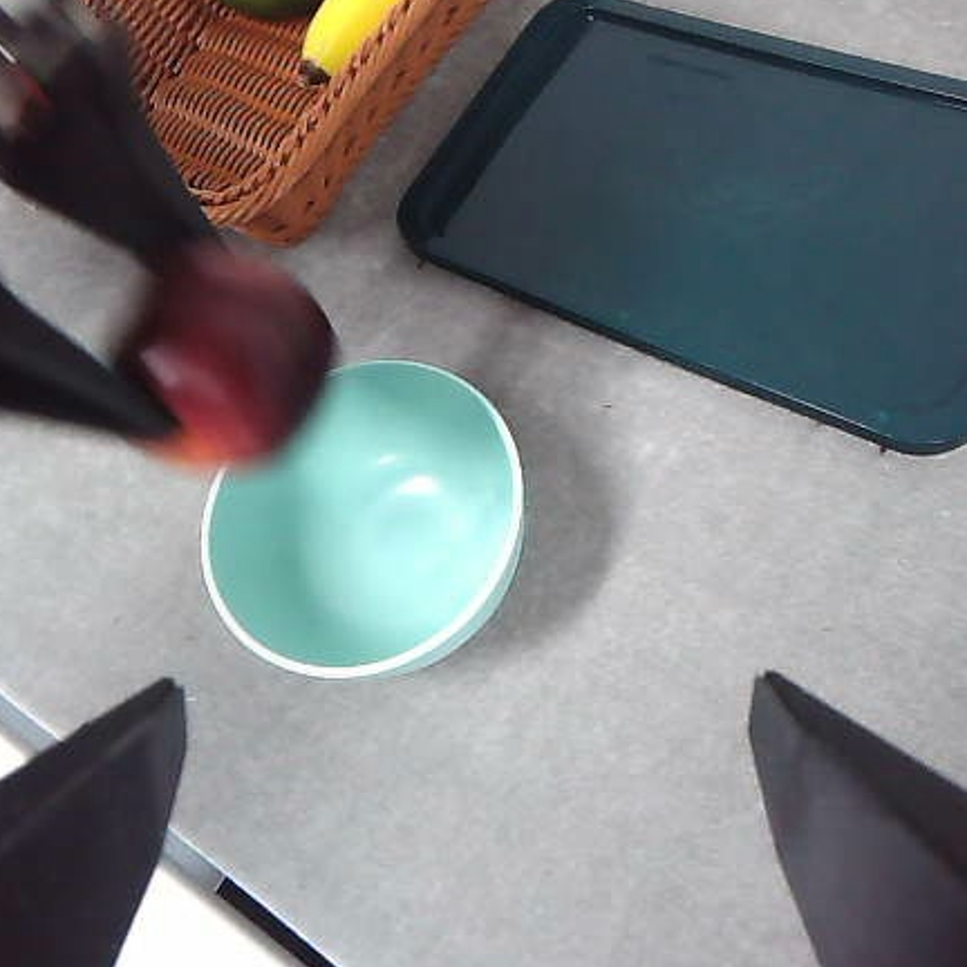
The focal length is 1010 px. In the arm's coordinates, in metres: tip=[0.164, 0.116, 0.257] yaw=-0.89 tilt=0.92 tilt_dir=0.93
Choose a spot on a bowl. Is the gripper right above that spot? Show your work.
Bowl: pixel (363, 527)
Going straight down, the gripper lands at: (693, 914)
Offset right in the image ≈ -0.110 m
Offset up in the image ≈ 0.139 m
Image right, in the arm's axes = (cos(yaw), sin(yaw)) = (cos(-0.89), sin(-0.89)) = (0.629, -0.777)
Image up, in the arm's axes = (-sin(yaw), cos(yaw)) = (0.777, 0.629)
Move = offset right × image right + offset up × image up = -0.110 × (0.629, -0.777) + 0.139 × (0.777, 0.629) = (0.039, 0.173) m
New position = tip + move = (0.164, 0.116) + (0.039, 0.173) = (0.203, 0.289) m
Length of the move = √(0.039² + 0.173²) = 0.177 m
Lined up (within 0.02 m)? 0.177 ≥ 0.02, so no
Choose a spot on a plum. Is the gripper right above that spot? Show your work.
Plum: pixel (231, 350)
Going straight down, the gripper lands at: (693, 914)
Offset right in the image ≈ -0.075 m
Offset up in the image ≈ 0.104 m
Image right, in the arm's axes = (cos(yaw), sin(yaw)) = (cos(-0.89), sin(-0.89)) = (0.629, -0.777)
Image up, in the arm's axes = (-sin(yaw), cos(yaw)) = (0.777, 0.629)
Move = offset right × image right + offset up × image up = -0.075 × (0.629, -0.777) + 0.104 × (0.777, 0.629) = (0.034, 0.124) m
New position = tip + move = (0.164, 0.116) + (0.034, 0.124) = (0.198, 0.240) m
Length of the move = √(0.034² + 0.124²) = 0.129 m
Lined up (within 0.02 m)? 0.129 ≥ 0.02, so no
